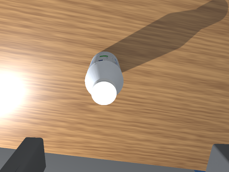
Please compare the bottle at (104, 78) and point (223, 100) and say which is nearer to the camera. bottle at (104, 78)
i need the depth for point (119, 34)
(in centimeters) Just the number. 32.3
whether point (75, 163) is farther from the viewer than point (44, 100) yep
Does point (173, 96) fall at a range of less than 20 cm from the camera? nope
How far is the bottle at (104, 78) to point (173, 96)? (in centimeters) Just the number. 21.3
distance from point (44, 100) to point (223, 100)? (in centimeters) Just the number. 38.1
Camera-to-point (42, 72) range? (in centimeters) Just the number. 34.1
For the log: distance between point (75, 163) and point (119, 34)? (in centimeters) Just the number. 63.6
